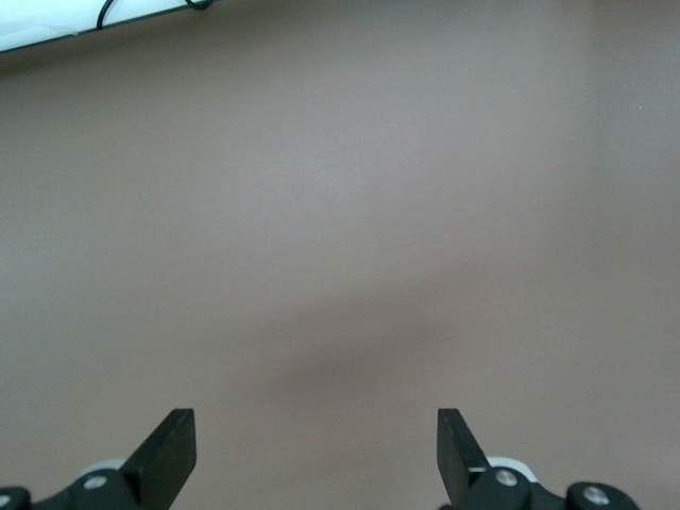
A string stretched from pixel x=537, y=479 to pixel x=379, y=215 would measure 477 mm.
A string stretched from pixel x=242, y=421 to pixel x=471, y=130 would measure 548 mm.
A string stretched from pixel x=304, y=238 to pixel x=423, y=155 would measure 210 mm.
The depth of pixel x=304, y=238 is 601 mm.
